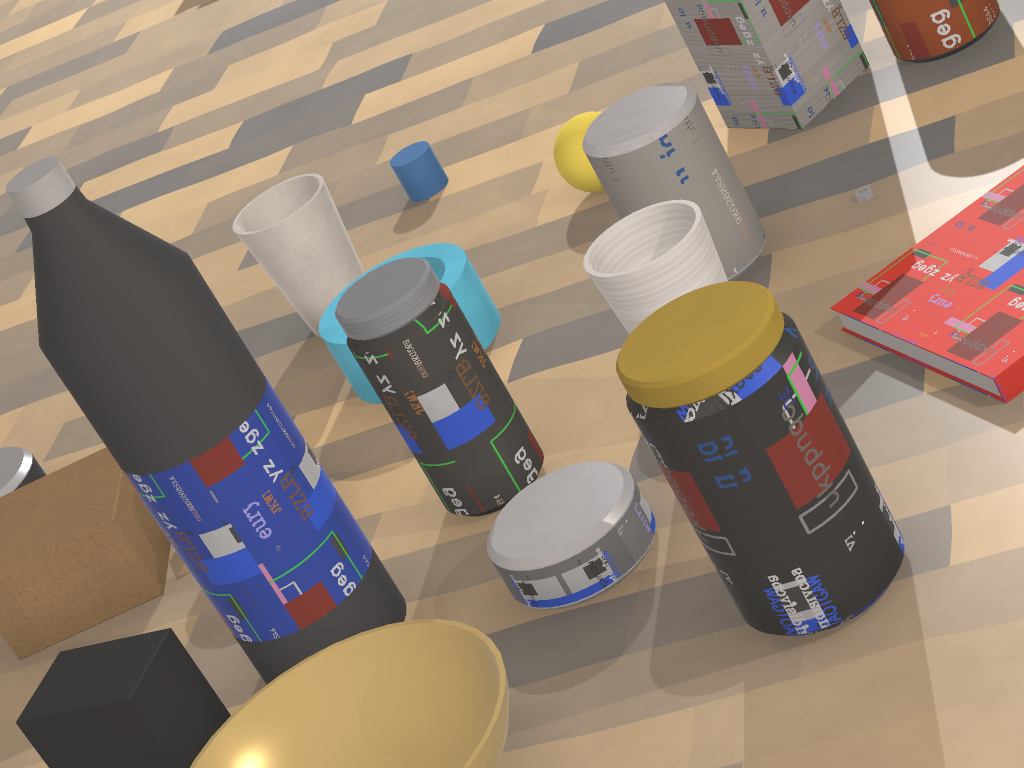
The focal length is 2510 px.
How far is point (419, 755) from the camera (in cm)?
122.9
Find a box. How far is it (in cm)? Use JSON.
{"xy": [75, 553], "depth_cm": 149.0}
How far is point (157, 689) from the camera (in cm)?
130.0
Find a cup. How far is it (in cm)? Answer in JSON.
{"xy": [300, 244], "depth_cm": 165.7}
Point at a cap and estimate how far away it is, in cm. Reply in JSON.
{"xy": [419, 171], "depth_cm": 180.9}
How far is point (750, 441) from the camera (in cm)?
110.9
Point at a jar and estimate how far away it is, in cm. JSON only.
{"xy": [760, 458], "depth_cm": 111.3}
